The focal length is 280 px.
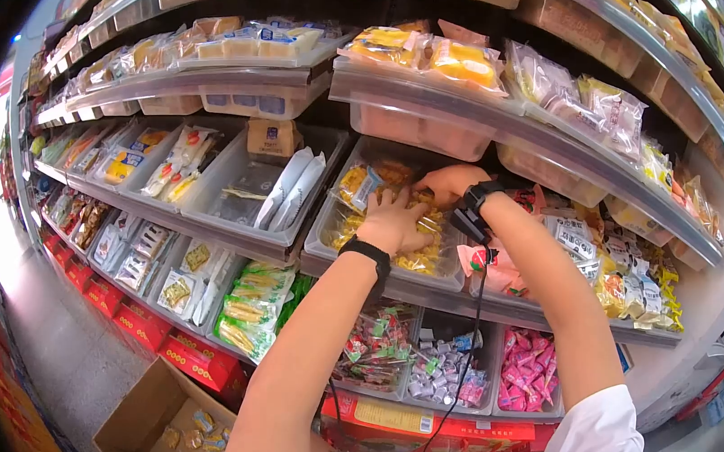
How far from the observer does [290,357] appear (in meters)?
0.203

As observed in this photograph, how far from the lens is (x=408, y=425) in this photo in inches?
21.48

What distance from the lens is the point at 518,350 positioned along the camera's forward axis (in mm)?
599

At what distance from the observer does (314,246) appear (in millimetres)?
409

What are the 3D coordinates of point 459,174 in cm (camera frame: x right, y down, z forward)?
(14.7, -8.0, 39.7)

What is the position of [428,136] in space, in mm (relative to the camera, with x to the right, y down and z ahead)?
(92, -129, 372)

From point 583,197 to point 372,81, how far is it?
1.217ft

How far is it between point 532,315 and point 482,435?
18.60 inches

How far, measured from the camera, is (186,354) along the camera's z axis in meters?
0.711

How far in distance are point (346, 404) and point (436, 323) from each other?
1.139ft

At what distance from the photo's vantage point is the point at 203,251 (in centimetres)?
76.5

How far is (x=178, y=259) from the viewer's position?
0.739m

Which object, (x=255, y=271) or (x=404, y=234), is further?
(x=255, y=271)

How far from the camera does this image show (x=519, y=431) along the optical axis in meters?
0.534

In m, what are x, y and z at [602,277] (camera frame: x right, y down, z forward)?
(0.427, 0.085, 0.347)

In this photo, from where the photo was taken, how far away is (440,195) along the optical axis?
1.471 feet

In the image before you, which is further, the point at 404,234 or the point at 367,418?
the point at 367,418

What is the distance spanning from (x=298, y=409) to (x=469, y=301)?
291 mm

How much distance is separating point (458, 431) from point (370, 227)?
0.645 metres

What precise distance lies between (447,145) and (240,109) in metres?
0.333

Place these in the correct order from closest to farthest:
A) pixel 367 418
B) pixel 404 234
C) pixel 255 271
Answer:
pixel 404 234 < pixel 367 418 < pixel 255 271

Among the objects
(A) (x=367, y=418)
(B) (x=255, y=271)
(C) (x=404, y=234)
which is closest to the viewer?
(C) (x=404, y=234)
